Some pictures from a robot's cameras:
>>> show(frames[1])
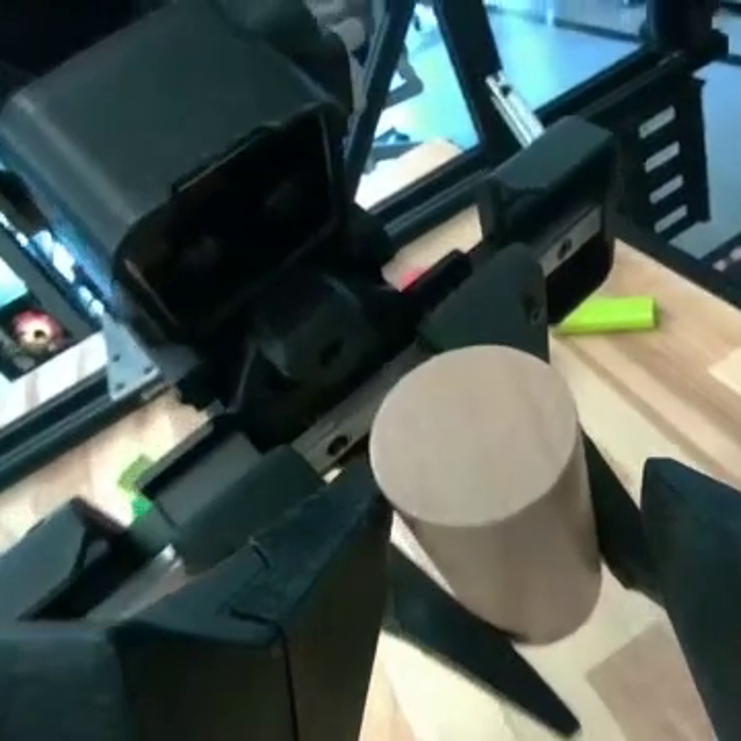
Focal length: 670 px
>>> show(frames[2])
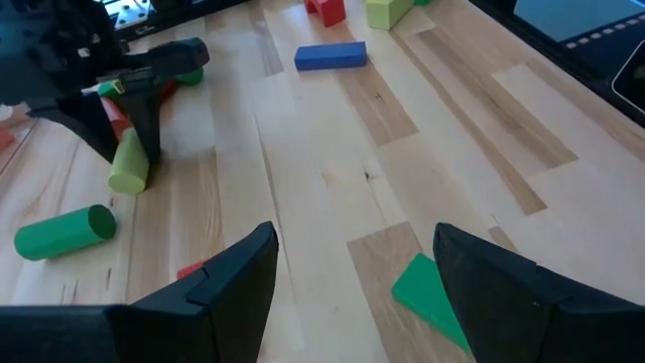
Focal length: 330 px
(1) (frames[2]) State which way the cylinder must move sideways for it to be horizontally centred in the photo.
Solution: Right.
